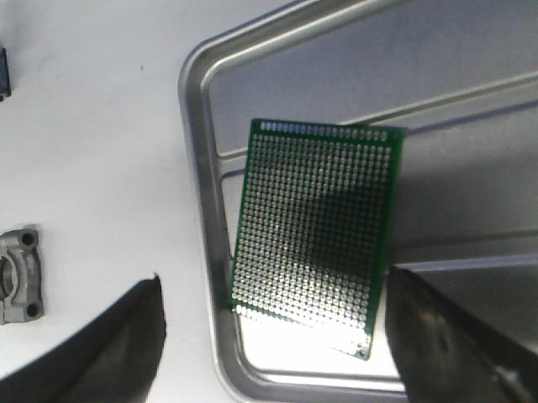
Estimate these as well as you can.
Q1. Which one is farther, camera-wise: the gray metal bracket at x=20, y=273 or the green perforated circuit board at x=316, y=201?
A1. gray metal bracket

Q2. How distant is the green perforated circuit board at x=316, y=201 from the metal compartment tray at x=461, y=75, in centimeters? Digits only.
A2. 6.2

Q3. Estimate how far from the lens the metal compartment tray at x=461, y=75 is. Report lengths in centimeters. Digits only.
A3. 13.0

